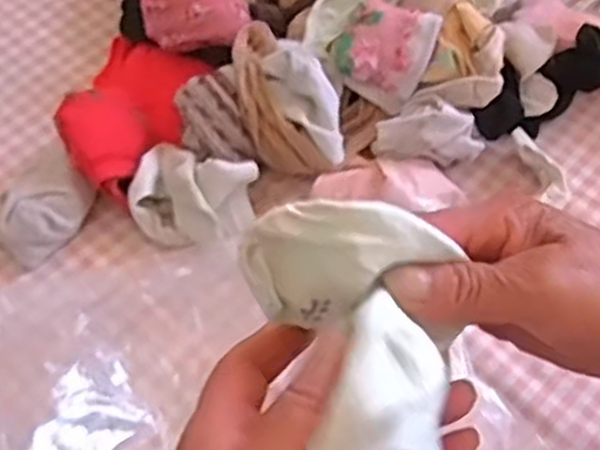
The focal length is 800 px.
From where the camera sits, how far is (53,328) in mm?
613

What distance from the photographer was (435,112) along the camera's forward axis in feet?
1.94

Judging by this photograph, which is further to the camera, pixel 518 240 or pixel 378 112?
pixel 378 112

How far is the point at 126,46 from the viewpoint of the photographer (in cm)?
72.7

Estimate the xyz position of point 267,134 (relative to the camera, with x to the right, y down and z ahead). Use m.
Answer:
(-0.022, -0.069, 0.620)

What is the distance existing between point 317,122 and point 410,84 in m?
0.08

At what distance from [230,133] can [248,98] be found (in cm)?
3.1

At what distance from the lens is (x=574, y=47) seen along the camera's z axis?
0.64 meters

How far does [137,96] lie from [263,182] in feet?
0.39

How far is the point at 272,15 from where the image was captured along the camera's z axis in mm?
685

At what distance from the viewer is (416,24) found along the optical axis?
1.966ft

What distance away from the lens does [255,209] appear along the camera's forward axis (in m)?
0.66

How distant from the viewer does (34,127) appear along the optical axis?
0.72 meters

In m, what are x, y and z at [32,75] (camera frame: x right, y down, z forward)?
(-0.222, -0.129, 0.743)

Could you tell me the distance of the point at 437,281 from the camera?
0.933ft

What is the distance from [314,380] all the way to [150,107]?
452 mm

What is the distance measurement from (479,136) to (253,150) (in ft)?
0.58

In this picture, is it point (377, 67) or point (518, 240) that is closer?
point (518, 240)

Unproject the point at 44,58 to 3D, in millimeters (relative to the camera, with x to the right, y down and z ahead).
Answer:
(-215, -146, 751)

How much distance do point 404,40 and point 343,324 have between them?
14.93 inches
